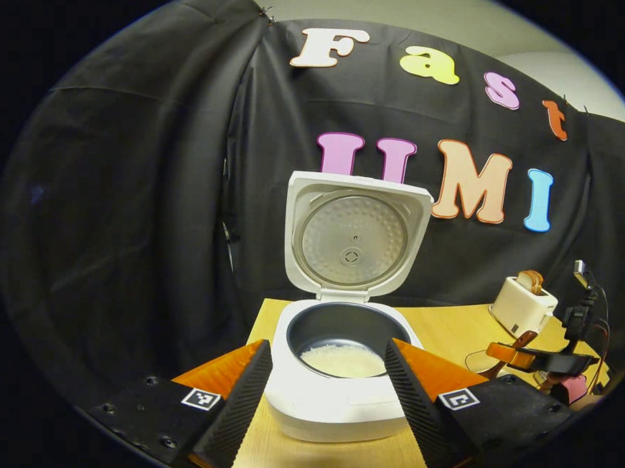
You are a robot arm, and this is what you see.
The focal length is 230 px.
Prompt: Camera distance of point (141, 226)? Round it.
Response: I'd say 0.41 metres.

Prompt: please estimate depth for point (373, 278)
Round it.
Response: Looks like 0.39 metres.

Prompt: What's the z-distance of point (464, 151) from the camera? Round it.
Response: About 0.58 metres.

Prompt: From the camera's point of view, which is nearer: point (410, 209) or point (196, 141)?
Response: Pretty sure it's point (410, 209).

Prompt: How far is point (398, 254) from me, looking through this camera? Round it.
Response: Around 0.36 metres.

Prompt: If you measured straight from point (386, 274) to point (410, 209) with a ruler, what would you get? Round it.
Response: I'd say 0.14 metres.

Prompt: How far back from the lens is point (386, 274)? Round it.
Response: The camera is 0.38 metres from point (386, 274).

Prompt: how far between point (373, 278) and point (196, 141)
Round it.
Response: My estimate is 0.57 metres.

